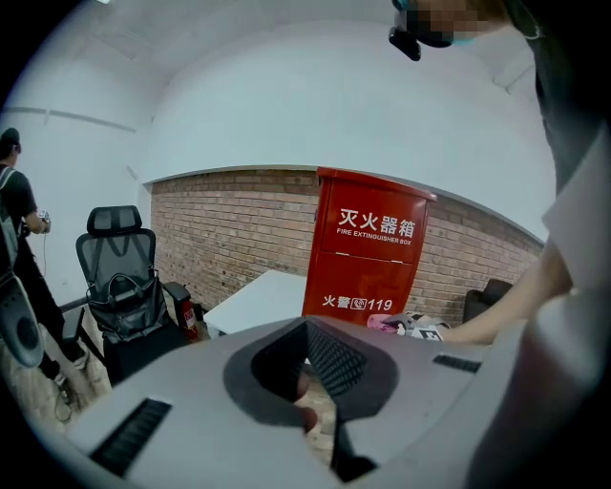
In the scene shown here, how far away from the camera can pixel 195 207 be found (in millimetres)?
1128

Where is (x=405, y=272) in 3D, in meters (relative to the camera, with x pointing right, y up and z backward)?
(0.299, -0.081, -0.375)

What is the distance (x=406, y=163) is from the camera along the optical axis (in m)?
0.62

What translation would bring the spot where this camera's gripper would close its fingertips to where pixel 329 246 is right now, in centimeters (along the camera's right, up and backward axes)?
(6.0, 4.9, -27.6)

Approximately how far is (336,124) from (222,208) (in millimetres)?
1000

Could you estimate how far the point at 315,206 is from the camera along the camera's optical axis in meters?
0.89

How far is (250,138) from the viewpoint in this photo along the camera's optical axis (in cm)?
77.9

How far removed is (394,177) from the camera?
643 millimetres

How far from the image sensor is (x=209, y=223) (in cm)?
110.8

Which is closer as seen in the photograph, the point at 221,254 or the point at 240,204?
the point at 240,204

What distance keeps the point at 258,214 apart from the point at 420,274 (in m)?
1.19

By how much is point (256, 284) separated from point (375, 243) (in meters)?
0.66

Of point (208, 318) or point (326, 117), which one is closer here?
point (208, 318)

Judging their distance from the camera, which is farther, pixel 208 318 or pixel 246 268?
pixel 246 268

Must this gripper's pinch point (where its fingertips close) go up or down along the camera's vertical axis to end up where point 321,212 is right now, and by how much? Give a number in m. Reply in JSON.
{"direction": "up", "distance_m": 0.140}

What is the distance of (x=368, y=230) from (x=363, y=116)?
0.76m

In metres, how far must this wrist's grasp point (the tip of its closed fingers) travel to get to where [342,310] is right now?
0.35

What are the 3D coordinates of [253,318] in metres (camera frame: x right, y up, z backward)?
(-0.198, -0.284, -0.508)

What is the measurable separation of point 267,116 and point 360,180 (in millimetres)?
859

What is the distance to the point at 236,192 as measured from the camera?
1.01m

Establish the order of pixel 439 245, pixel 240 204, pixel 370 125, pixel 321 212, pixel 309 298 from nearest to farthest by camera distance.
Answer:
pixel 321 212 < pixel 309 298 < pixel 370 125 < pixel 439 245 < pixel 240 204

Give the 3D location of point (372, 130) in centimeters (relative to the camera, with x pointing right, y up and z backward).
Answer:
(37.5, 63.4, -62.6)

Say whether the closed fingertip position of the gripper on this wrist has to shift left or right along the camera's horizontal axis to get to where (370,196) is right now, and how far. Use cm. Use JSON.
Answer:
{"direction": "right", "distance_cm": 16.6}

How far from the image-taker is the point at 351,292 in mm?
399

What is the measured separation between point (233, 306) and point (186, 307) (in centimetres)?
80.9

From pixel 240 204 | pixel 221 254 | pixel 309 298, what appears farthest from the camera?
pixel 221 254

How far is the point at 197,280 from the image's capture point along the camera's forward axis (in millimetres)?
1254
